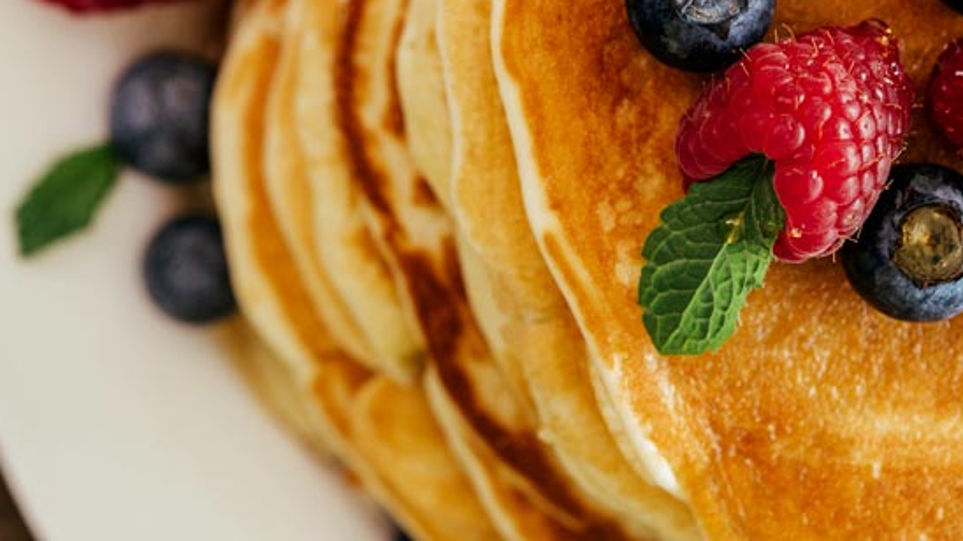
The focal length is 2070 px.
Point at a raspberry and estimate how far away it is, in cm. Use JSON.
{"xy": [809, 129], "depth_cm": 18.9}
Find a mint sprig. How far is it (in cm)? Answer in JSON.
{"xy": [709, 259], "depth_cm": 19.8}
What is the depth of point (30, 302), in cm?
27.5
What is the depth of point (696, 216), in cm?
19.9
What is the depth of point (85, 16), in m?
0.28
